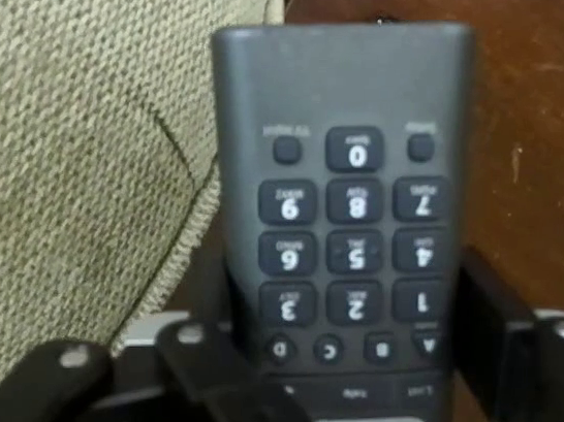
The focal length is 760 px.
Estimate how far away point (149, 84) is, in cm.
21.9
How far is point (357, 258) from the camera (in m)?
0.143
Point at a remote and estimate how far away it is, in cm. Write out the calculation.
Pixel: (340, 96)
Opposite edges: (343, 25), (343, 419)
Span in the image = 419 - 25 = 394 px
True span ≈ 7.7 cm
Depth = focal length · true span / span in the image = 760 · 7.7 / 394 = 14.9 cm
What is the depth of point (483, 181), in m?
0.411
